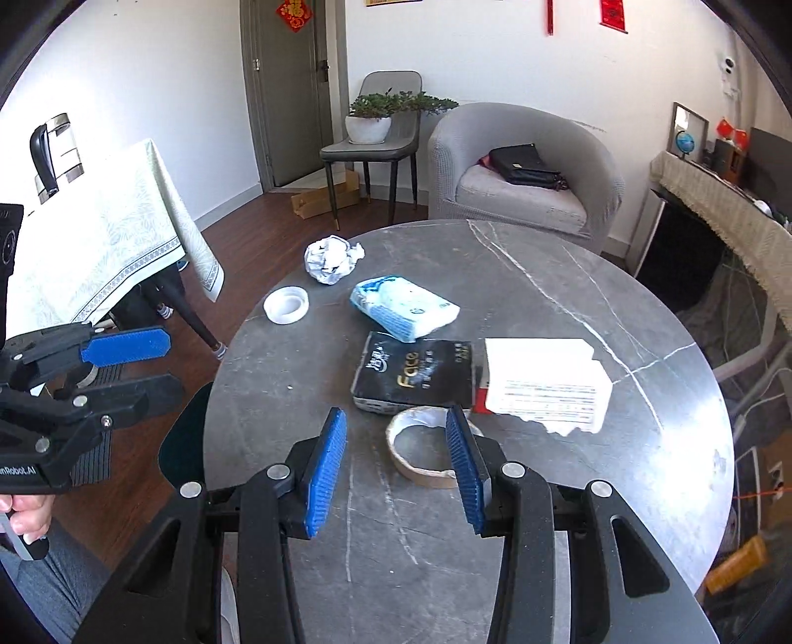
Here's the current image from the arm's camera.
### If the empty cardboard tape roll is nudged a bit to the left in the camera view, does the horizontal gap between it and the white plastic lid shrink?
Yes.

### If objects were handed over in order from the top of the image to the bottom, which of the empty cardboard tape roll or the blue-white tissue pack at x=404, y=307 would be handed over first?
The blue-white tissue pack.

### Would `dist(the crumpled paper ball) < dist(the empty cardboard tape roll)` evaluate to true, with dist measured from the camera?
No.

